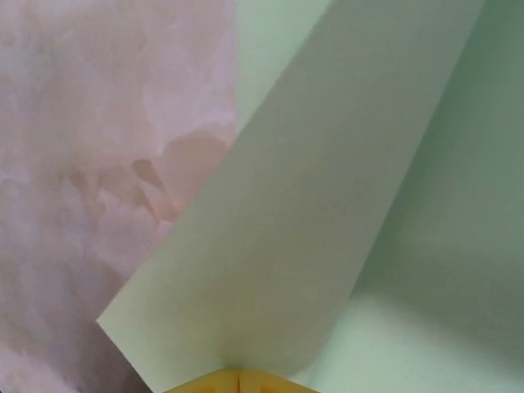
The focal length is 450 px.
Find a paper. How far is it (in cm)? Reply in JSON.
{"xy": [246, 285], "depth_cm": 10.4}
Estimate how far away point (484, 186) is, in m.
0.089
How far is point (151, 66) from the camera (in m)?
0.131
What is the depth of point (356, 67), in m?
0.095
